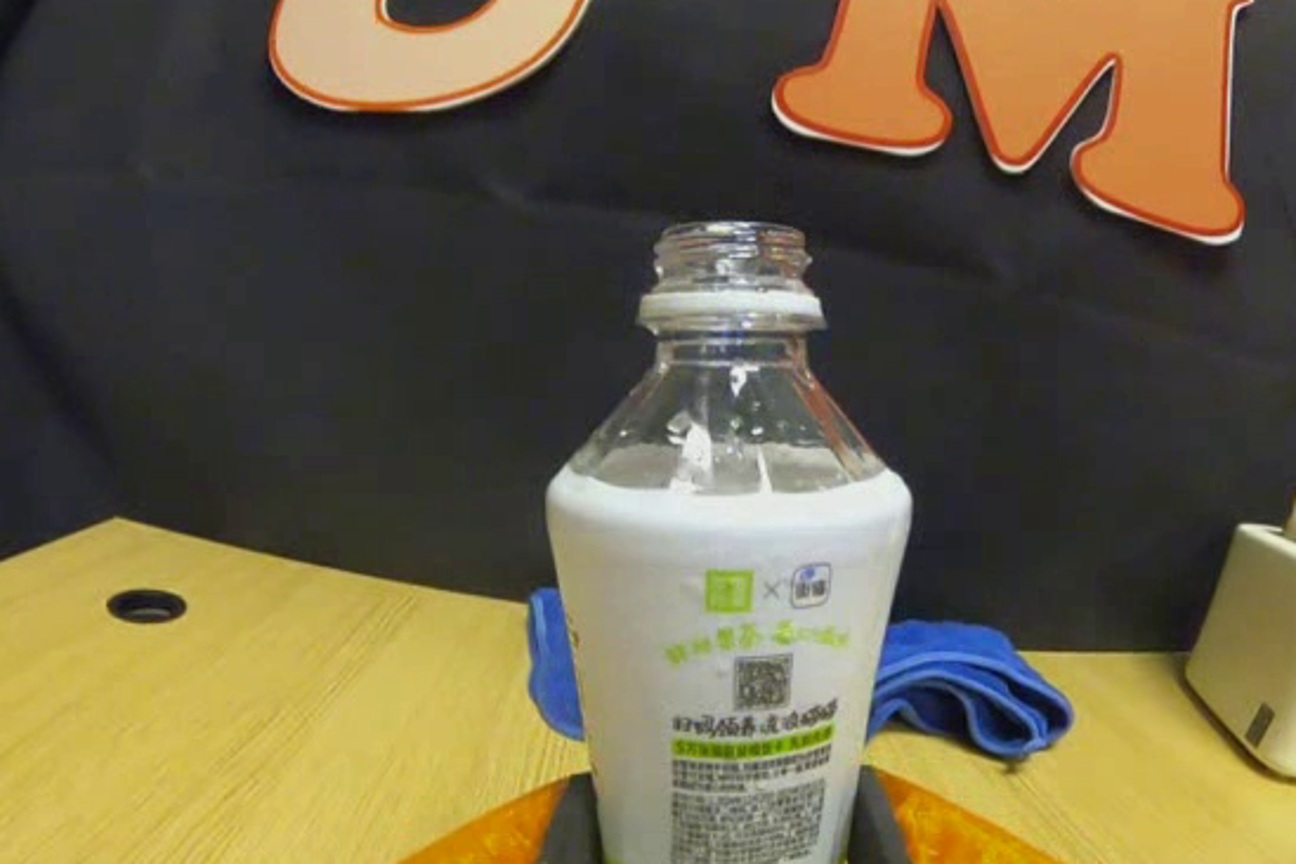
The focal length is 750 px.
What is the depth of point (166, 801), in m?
0.22
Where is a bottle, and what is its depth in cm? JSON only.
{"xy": [723, 499], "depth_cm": 9.4}
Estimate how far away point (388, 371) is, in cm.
47.9
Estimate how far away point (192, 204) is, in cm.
44.8
